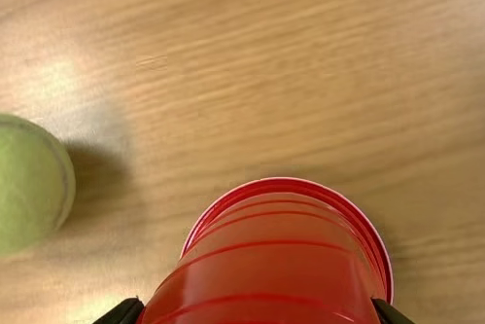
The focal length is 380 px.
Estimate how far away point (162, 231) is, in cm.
19.6
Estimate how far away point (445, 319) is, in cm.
18.1
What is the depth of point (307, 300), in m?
0.077
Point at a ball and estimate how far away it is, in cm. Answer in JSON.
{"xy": [4, 183], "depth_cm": 14.7}
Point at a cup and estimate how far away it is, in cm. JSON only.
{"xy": [276, 320], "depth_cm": 7.0}
